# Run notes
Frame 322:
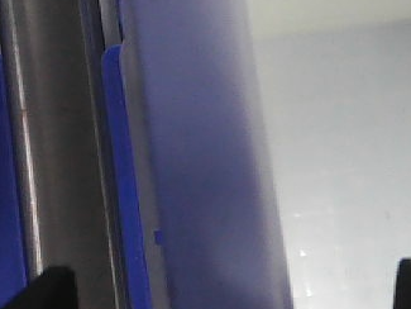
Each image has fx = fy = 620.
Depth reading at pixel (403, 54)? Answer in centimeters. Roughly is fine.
31 centimetres.
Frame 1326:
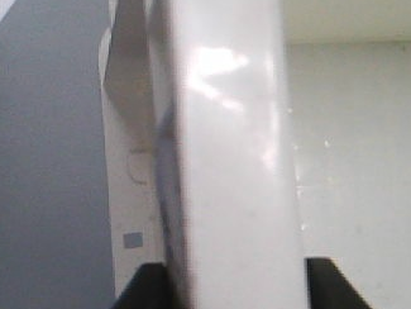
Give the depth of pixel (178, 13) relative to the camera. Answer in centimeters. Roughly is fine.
9 centimetres.
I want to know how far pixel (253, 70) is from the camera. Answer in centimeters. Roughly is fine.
9 centimetres.
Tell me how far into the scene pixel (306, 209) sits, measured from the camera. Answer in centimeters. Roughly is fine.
31 centimetres.
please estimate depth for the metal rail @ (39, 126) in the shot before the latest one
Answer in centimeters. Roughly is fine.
28 centimetres.
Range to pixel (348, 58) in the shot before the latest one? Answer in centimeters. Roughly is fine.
31 centimetres.
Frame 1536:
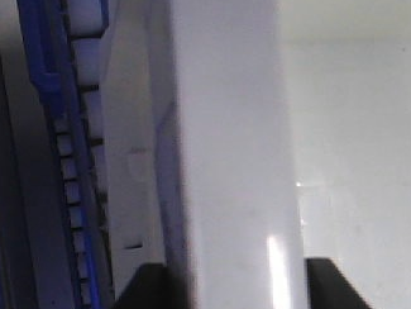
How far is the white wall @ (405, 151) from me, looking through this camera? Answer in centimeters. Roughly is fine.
32 centimetres.
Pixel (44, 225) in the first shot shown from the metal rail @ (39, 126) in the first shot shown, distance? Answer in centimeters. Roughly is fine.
4 centimetres.
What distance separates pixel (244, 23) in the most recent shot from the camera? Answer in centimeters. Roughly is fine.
9 centimetres.
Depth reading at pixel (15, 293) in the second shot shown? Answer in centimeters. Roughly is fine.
102 centimetres.
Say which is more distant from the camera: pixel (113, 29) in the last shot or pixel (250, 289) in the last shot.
Pixel (113, 29) in the last shot.
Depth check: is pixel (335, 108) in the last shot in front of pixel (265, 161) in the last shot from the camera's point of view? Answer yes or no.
No.
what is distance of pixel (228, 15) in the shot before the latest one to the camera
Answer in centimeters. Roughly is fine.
9 centimetres.
